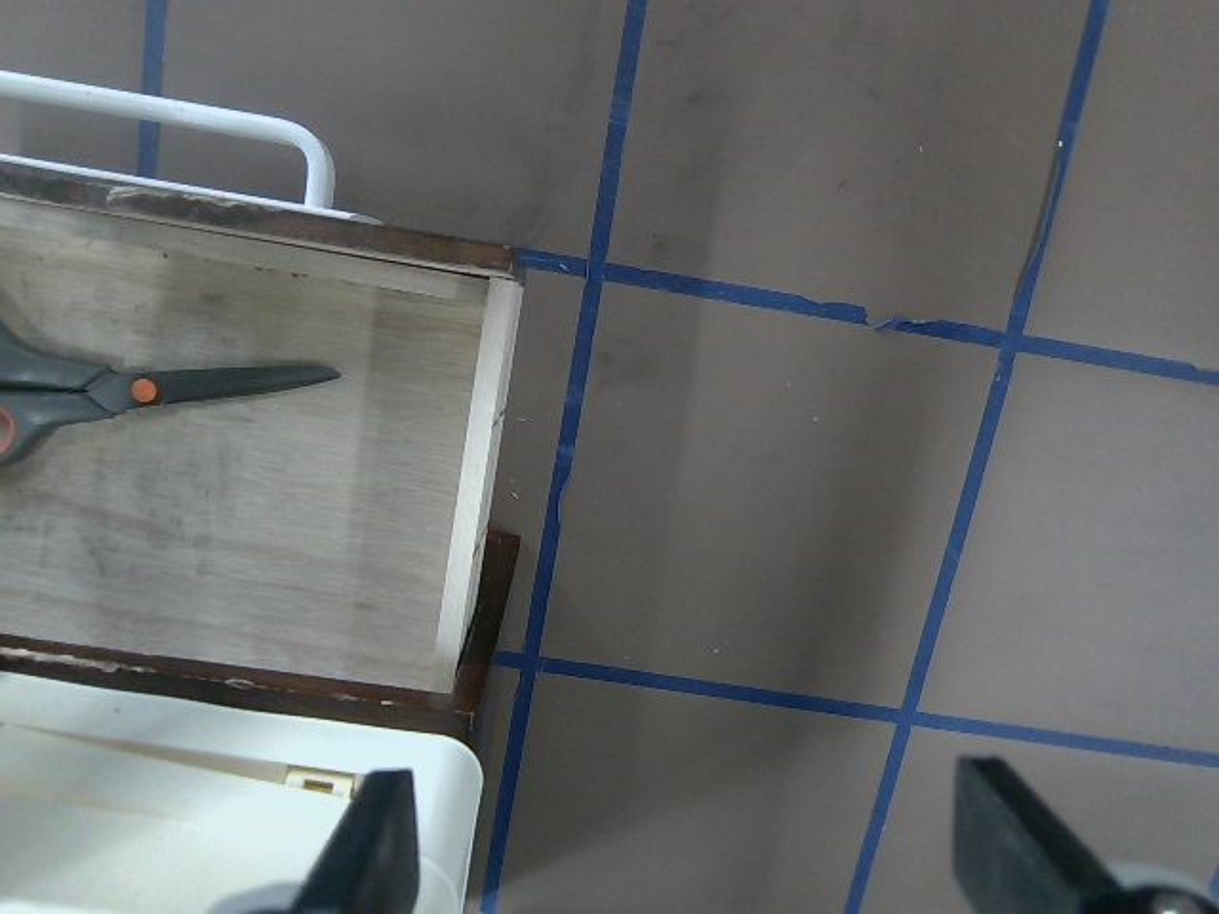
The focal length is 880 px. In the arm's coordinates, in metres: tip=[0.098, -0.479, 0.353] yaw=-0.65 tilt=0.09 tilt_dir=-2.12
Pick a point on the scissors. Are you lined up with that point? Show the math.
Scissors: at (48, 391)
Going straight down, the gripper lands at: (630, 447)
Offset right in the picture ~ -0.241 m
Offset up in the picture ~ 0.051 m
Picture right, in the arm's axes = (cos(yaw), sin(yaw)) = (cos(-0.65), sin(-0.65)) = (0.796, -0.605)
Picture up, in the arm's axes = (-sin(yaw), cos(yaw)) = (0.605, 0.796)
Move = offset right * picture right + offset up * picture up = -0.241 * (0.796, -0.605) + 0.051 * (0.605, 0.796) = (-0.161, 0.186) m
Target = tip + move = (0.098, -0.479) + (-0.161, 0.186) = (-0.063, -0.293) m
Distance to move = sqrt((-0.161)**2 + 0.186**2) = 0.246 m
Lined up (within 0.02 m)? 0.246 >= 0.02, so no
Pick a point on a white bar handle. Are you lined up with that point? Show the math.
White bar handle: at (23, 86)
Going straight down, the gripper lands at: (630, 447)
Offset right in the picture ~ -0.226 m
Offset up in the picture ~ 0.166 m
Picture right, in the arm's axes = (cos(yaw), sin(yaw)) = (cos(-0.65), sin(-0.65)) = (0.796, -0.605)
Picture up, in the arm's axes = (-sin(yaw), cos(yaw)) = (0.605, 0.796)
Move = offset right * picture right + offset up * picture up = -0.226 * (0.796, -0.605) + 0.166 * (0.605, 0.796) = (-0.079, 0.269) m
Target = tip + move = (0.098, -0.479) + (-0.079, 0.269) = (0.019, -0.210) m
Distance to move = sqrt((-0.079)**2 + 0.269**2) = 0.280 m
Lined up (within 0.02 m)? 0.280 >= 0.02, so no
